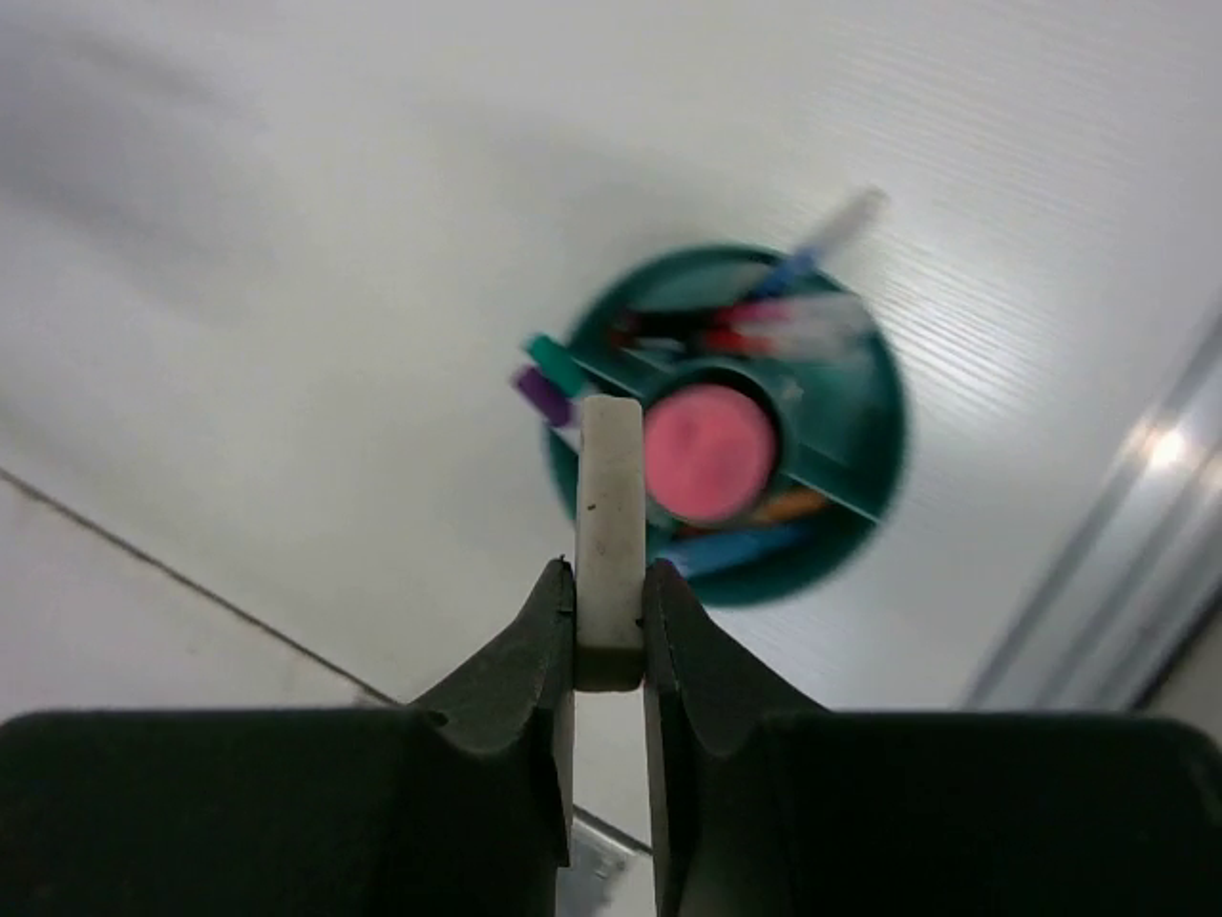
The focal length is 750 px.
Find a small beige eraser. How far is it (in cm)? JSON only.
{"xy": [608, 526], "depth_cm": 13.7}
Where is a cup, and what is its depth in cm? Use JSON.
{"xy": [860, 409], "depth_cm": 35.4}
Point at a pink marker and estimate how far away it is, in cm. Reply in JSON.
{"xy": [707, 453], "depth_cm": 23.8}
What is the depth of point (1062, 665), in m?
0.40
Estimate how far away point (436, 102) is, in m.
0.40
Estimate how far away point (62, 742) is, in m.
0.03
